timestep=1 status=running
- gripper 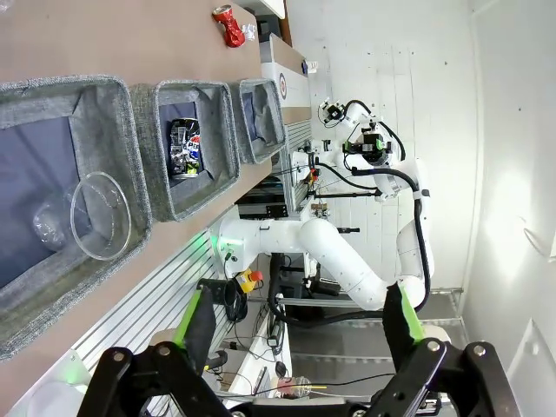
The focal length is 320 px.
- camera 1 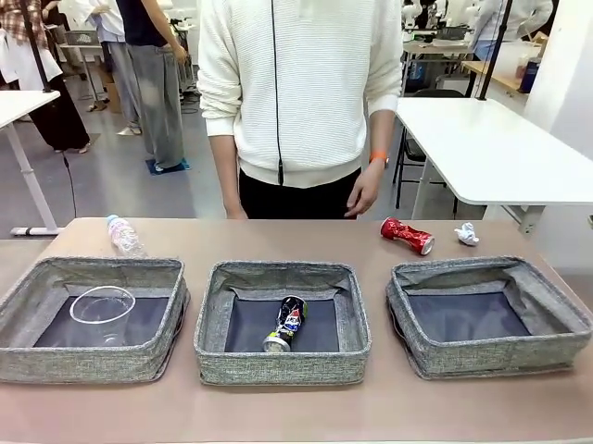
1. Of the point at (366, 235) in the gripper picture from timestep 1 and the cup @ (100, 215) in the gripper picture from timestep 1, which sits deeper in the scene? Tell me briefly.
Looks like the point at (366, 235) in the gripper picture from timestep 1.
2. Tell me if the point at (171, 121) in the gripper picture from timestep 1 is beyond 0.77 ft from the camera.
Yes.
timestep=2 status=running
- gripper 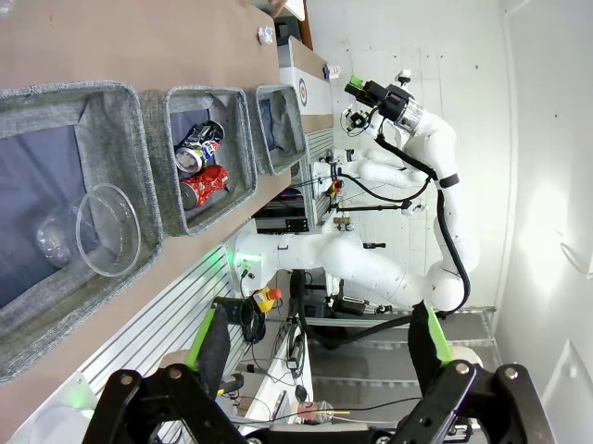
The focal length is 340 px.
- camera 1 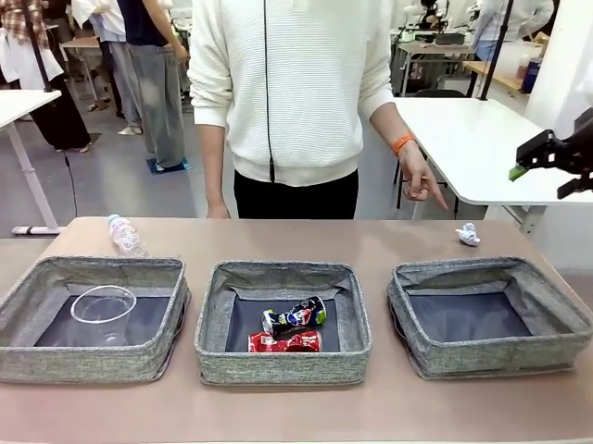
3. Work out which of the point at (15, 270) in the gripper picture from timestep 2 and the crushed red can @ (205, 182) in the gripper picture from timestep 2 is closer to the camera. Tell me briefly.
The point at (15, 270) in the gripper picture from timestep 2, by the look of it.
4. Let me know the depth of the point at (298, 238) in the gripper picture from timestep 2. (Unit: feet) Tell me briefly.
It's 3.4 ft away.
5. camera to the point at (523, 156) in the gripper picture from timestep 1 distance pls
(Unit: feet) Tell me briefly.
About 7.4 ft.
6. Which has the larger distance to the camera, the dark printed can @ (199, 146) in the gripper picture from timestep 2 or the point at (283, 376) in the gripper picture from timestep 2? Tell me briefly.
The point at (283, 376) in the gripper picture from timestep 2 is more distant.
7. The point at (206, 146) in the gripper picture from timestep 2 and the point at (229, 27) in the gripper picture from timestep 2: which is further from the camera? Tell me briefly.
The point at (229, 27) in the gripper picture from timestep 2, I'd say.
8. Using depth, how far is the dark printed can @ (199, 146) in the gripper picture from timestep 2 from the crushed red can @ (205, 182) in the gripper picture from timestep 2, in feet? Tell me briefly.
It's about 0.2 ft.
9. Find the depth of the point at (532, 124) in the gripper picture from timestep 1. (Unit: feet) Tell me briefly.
Its depth is about 6.6 ft.
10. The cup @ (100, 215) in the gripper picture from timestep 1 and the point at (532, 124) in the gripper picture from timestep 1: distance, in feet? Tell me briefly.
approx 9.9 ft
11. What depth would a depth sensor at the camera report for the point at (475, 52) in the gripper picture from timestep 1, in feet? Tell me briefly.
9.6 ft or so.
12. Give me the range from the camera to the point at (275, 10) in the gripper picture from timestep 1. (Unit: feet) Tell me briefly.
4.3 ft.
